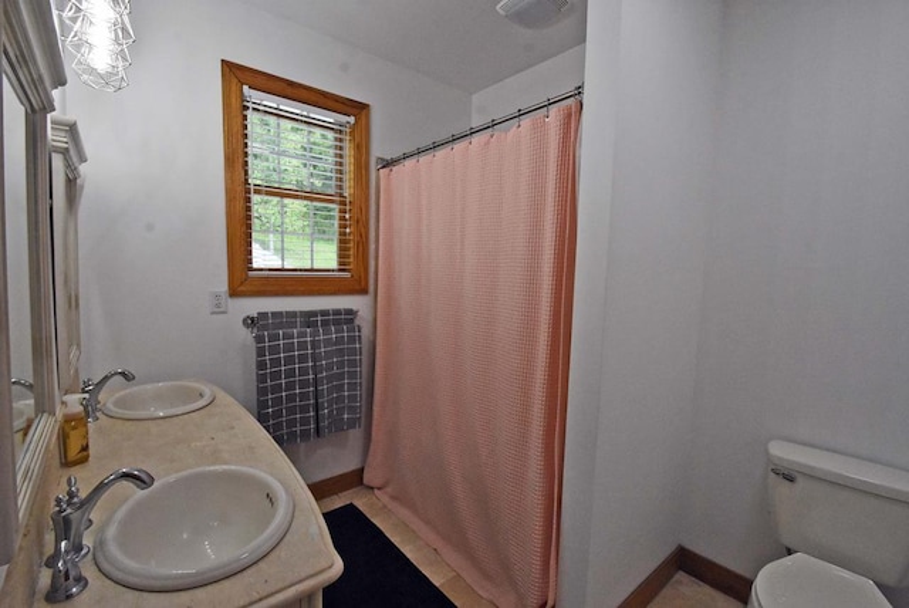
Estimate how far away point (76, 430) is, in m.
1.050
